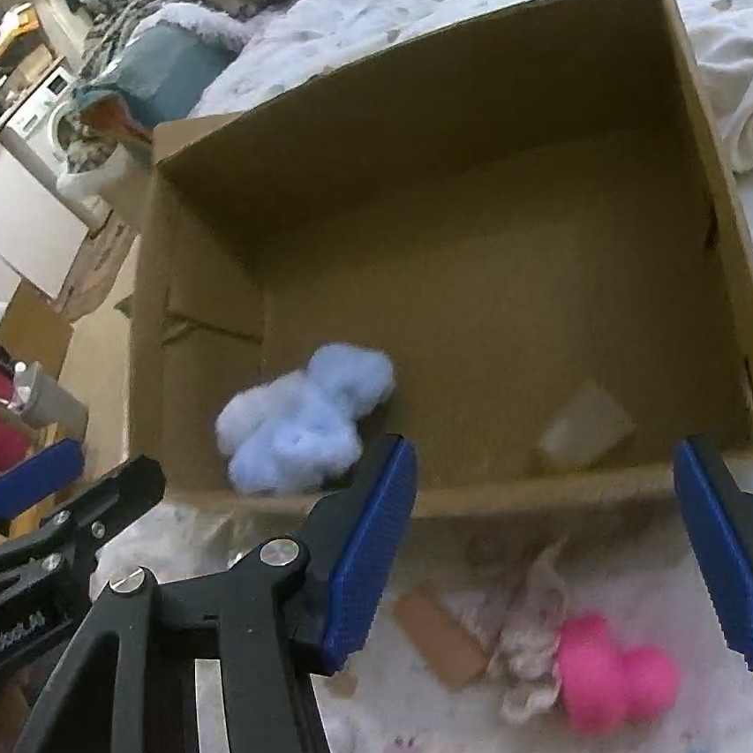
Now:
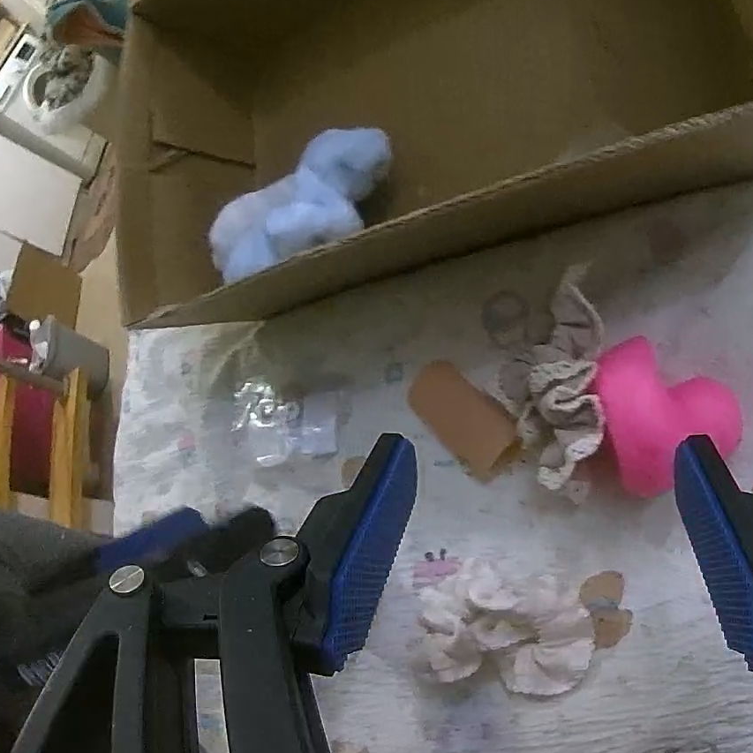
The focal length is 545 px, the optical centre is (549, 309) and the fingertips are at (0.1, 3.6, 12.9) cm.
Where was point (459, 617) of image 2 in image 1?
out of view
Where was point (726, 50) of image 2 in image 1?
[719, 344]
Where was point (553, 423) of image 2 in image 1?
[518, 676]
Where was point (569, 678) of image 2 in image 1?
out of view
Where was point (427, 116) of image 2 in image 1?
[432, 344]
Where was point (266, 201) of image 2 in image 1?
[272, 405]
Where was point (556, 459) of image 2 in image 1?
[517, 699]
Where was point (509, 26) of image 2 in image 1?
[519, 268]
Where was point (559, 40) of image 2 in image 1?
[564, 294]
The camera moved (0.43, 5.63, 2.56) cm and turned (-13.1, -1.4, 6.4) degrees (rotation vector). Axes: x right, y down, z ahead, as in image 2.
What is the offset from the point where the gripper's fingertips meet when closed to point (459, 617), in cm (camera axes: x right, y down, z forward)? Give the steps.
In image 1: out of view, so can't triangulate
Depth by eye ≈ 15.2 cm
Right of the camera ≈ -2.9 cm
Down from the camera ≈ 9.8 cm
Offset = (right, down, depth) − fingertips = (-2.9, 9.8, 15.2) − (0.1, 3.6, 12.9) = (-3.0, 6.2, 2.3) cm
If I closed now, would that point be between the fingertips? no
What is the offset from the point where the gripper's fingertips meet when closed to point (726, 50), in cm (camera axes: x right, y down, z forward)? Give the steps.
In image 1: (719, 344)
Lens distortion: too large to triangulate
Depth by eye ≈ 20.6 cm
Right of the camera ≈ 7.6 cm
Down from the camera ≈ -11.1 cm
Offset = (right, down, depth) − fingertips = (7.6, -11.1, 20.6) − (0.1, 3.6, 12.9) = (7.5, -14.7, 7.7) cm
If I closed now, would that point be between the fingertips? no
